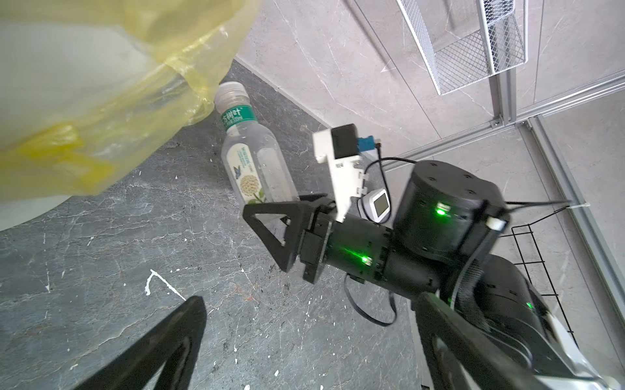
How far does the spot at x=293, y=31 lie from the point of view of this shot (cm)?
approx. 42.5 cm
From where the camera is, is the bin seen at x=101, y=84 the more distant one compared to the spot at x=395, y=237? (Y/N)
N
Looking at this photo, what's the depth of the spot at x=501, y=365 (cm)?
approx. 5.6 cm
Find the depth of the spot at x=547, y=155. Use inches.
approx. 24.4 in
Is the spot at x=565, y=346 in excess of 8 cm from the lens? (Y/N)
Y
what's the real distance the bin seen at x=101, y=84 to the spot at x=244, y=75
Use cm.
approx. 41.6 cm
